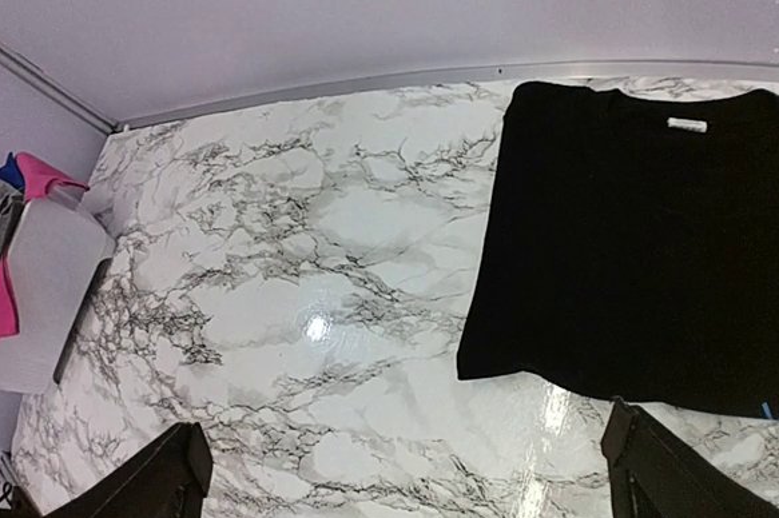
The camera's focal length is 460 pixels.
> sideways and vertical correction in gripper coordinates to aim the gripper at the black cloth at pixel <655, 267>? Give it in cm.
To line the gripper up with the black cloth at pixel <655, 267> in its own frame, it should move 17.6 centimeters right and 6.1 centimeters down.
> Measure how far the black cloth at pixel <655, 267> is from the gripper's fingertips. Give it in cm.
About 25.4 centimeters from the black cloth at pixel <655, 267>.
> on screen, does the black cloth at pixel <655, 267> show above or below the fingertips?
In the photo, the black cloth at pixel <655, 267> is above the fingertips.
